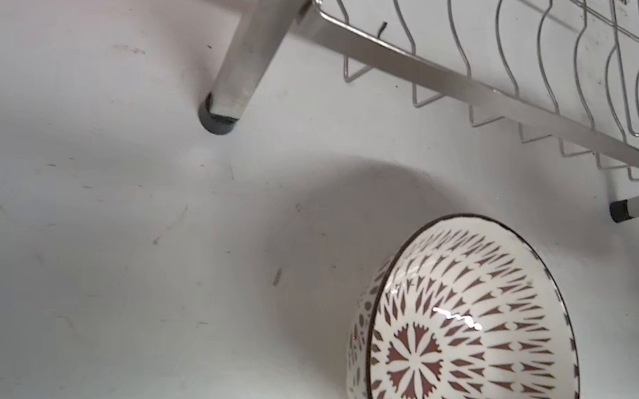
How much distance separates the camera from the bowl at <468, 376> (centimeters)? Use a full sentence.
The range from the camera to the bowl at <468, 376> is 21.6 centimeters.

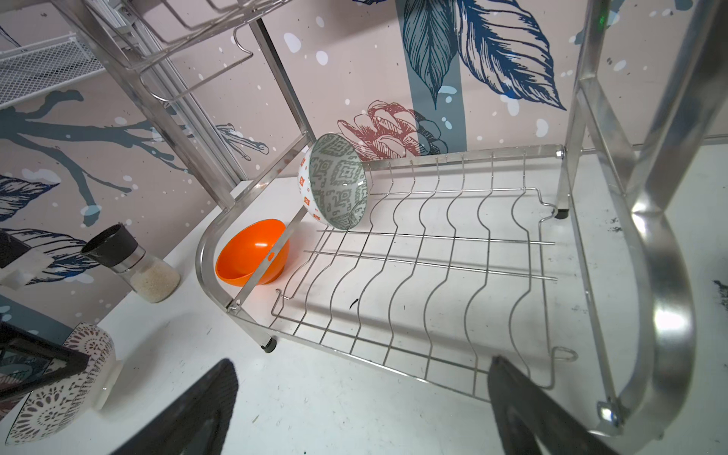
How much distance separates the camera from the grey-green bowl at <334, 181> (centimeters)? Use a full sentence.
The range from the camera to the grey-green bowl at <334, 181> is 38.4 centimeters.

